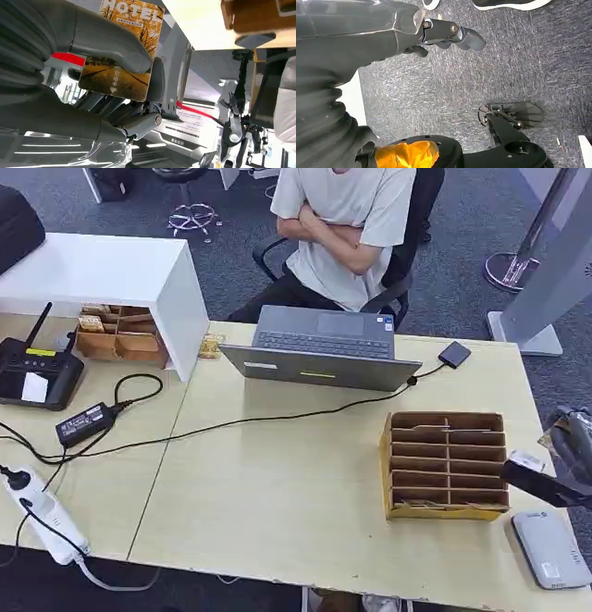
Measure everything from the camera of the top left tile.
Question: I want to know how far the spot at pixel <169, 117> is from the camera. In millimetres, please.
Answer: The distance from the camera to the spot at pixel <169, 117> is 1299 mm.

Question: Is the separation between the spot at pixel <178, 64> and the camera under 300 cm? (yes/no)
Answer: Yes.

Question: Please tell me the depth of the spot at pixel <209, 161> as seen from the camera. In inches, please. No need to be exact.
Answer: The camera is separated from the spot at pixel <209, 161> by 190 in.

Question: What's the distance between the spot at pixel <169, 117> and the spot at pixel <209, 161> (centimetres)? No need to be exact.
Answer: The actual distance between the spot at pixel <169, 117> and the spot at pixel <209, 161> is close to 452 cm.

